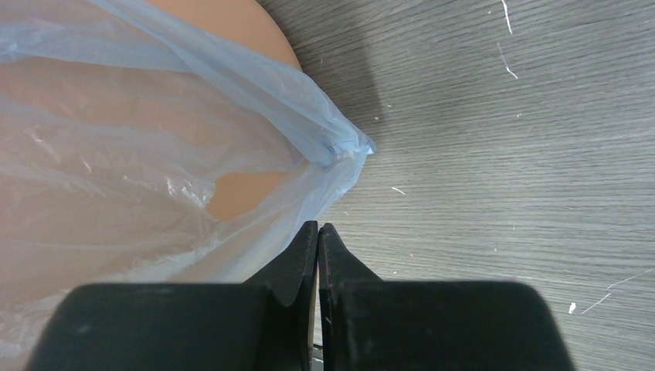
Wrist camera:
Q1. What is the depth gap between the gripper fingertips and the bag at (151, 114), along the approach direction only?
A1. That'd be 0.012 metres.

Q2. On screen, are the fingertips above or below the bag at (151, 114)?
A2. In the camera image, the fingertips are below the bag at (151, 114).

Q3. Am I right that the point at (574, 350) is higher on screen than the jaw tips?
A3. No.

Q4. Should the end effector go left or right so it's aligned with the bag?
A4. Confirmed: left.

